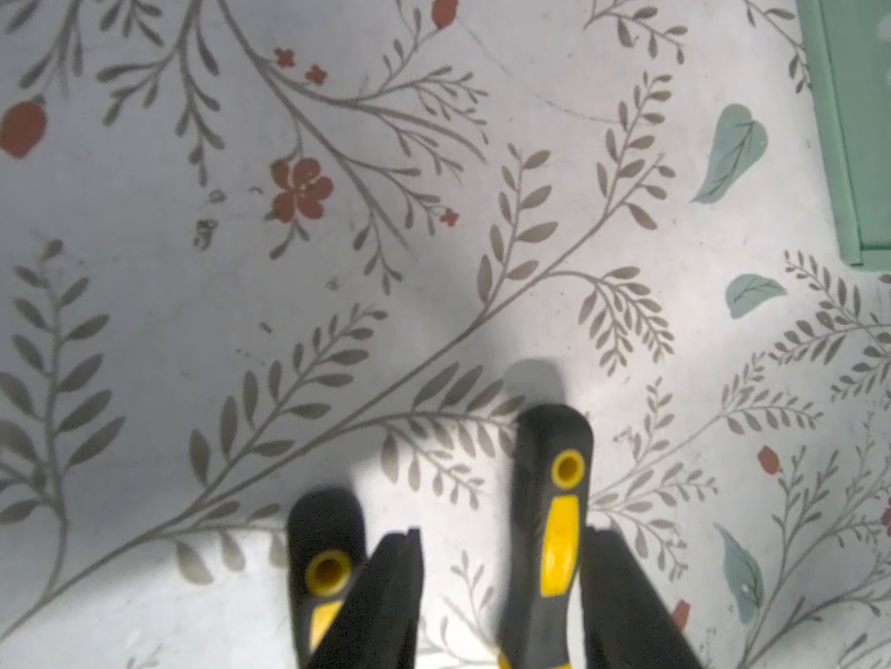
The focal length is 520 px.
In the wrist camera, up or down from the end effector centerline, how far is the black-and-yellow file handle near (552, 430)?

up by 0.5 centimetres

Along the approach vector, what's the offset from the TCP to the black-and-yellow file handle near (552, 430)?

around 2.6 centimetres

By how much, and which way, is the black-and-yellow file handle near (552, 430) off to the side of the gripper?

right by 1.3 centimetres

